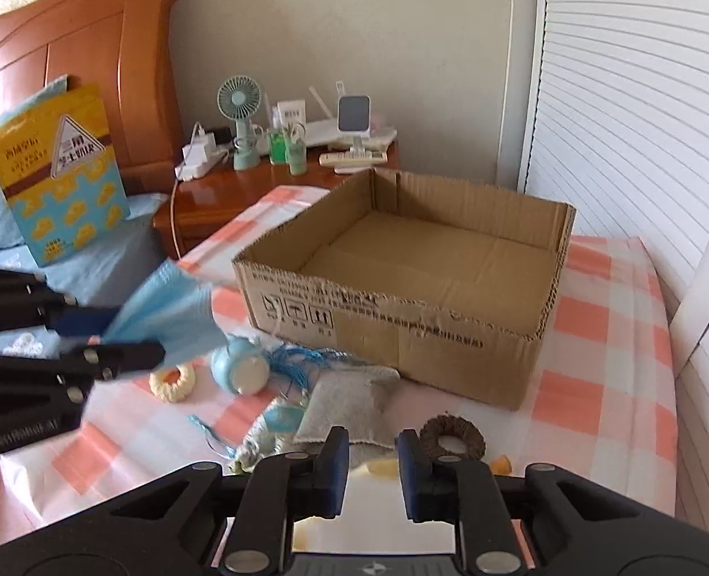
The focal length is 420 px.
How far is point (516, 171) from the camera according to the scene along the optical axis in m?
1.07

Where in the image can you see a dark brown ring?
(452,438)

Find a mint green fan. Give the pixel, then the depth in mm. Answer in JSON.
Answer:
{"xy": [237, 106], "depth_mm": 854}

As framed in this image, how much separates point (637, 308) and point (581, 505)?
16.23 inches

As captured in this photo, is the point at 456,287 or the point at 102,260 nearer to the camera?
the point at 456,287

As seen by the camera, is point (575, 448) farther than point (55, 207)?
No

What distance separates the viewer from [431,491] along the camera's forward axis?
0.271 feet

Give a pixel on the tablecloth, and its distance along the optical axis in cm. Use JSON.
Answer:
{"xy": [605, 314], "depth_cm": 38.0}

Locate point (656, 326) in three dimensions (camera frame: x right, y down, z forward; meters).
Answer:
(0.314, 0.031, 0.361)

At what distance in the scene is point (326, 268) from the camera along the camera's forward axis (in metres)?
0.44

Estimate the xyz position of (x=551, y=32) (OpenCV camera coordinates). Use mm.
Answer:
(424, -589, 755)

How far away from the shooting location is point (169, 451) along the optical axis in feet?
0.96

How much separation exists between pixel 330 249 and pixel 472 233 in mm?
170

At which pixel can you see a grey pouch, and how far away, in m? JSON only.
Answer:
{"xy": [343, 406], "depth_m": 0.289}

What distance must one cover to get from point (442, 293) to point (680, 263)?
31.7 cm

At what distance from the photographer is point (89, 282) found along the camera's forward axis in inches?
26.03

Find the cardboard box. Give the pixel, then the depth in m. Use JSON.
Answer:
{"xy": [411, 314], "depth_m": 0.288}

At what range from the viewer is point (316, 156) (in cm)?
93.1

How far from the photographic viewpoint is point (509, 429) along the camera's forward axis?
0.29 meters

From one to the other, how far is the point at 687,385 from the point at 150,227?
3.042 feet

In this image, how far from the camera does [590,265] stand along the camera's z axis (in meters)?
0.45

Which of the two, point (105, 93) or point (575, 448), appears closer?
point (575, 448)
